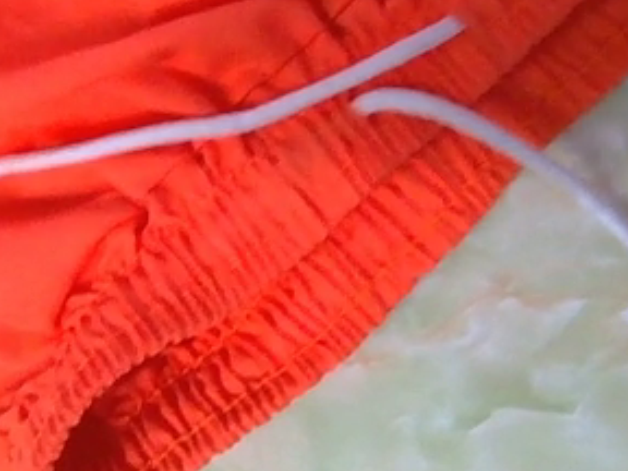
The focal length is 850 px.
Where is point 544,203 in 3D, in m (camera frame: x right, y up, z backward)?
(0.061, 0.009, -0.231)

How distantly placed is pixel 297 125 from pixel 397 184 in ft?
0.10

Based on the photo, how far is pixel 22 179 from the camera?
240 mm

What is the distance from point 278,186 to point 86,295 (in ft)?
0.20

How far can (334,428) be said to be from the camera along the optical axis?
241 mm

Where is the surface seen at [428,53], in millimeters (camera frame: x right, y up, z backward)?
(29, 47, -215)

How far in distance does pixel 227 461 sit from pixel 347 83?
0.11 m

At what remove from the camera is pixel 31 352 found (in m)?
0.23

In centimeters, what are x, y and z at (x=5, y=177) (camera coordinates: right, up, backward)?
(-9.0, 1.7, -24.1)

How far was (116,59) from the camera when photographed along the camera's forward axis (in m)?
0.23

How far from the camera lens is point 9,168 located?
0.781 ft

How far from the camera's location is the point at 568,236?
0.23 meters

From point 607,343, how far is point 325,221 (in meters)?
0.08

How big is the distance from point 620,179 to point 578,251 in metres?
0.02

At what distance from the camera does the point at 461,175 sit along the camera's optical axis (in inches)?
8.66

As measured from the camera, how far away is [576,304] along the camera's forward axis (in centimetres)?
22.8

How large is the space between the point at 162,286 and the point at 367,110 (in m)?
0.07

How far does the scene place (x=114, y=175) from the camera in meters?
0.23
